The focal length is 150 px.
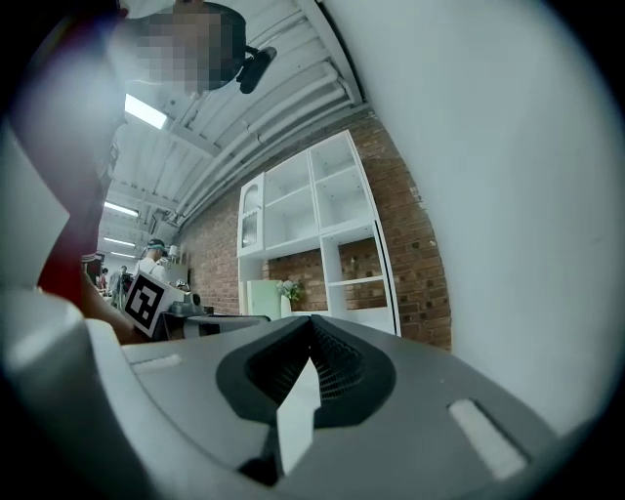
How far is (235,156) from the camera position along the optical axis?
1472 millimetres

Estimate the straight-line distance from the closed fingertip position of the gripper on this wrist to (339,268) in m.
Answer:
0.784

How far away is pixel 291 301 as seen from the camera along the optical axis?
43.78 inches

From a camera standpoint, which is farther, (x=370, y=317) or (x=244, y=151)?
(x=244, y=151)

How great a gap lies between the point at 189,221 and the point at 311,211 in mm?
3273

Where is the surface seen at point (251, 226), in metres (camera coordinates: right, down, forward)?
(-0.457, -0.145, 1.031)

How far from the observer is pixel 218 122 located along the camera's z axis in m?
1.275

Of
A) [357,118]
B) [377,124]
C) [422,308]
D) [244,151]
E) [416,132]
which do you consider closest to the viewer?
[416,132]

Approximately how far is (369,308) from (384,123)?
1.402m

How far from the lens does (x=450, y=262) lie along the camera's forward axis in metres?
0.566

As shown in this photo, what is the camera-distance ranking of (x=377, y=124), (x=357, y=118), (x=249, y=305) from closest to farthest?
(x=249, y=305) < (x=377, y=124) < (x=357, y=118)

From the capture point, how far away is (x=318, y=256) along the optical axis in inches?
42.04

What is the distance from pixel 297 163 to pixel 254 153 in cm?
88.3

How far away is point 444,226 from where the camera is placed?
22.24 inches

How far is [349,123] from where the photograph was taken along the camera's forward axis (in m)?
1.154

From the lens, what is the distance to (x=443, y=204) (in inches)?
20.51

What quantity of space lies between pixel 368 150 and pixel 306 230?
0.815m

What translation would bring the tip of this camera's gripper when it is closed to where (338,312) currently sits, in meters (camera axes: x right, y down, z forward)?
(0.133, 0.287, 0.611)

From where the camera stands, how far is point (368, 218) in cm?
64.9

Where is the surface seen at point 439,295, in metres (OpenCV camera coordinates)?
(0.707, 0.278, 0.659)

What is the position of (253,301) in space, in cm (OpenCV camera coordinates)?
(-38.9, 35.7, 88.1)

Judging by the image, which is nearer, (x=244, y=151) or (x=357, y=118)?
(x=357, y=118)

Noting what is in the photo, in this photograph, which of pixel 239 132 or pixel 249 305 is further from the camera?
pixel 239 132

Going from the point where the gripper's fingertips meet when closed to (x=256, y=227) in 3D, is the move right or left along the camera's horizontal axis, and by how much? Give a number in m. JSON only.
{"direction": "left", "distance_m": 0.397}

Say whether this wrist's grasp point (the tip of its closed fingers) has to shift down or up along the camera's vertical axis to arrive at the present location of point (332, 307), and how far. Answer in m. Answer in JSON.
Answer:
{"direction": "down", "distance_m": 0.241}

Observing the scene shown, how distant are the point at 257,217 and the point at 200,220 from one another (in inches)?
88.85

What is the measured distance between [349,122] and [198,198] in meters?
2.414
